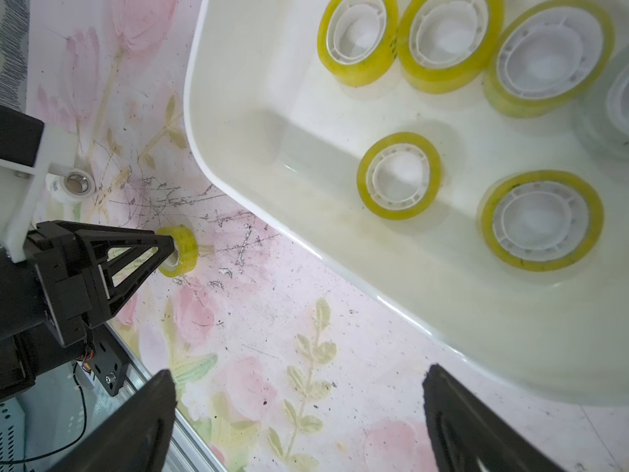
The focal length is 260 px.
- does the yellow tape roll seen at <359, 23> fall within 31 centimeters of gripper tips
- yes
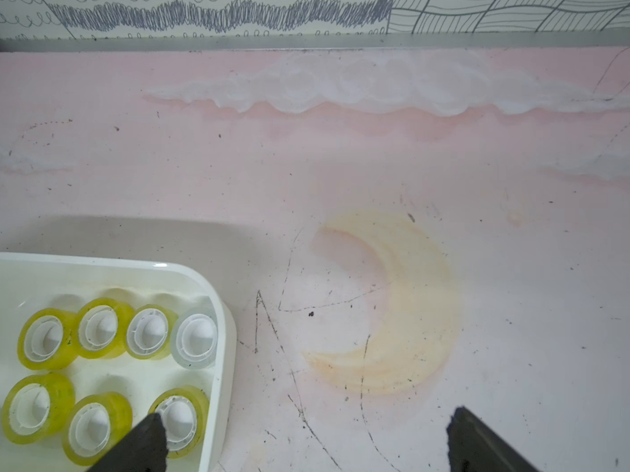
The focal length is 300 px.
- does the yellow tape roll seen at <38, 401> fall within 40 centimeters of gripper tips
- yes
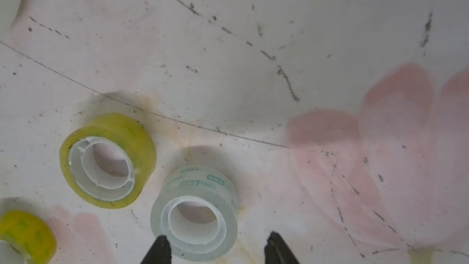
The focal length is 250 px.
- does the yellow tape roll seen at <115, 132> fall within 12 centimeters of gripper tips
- yes
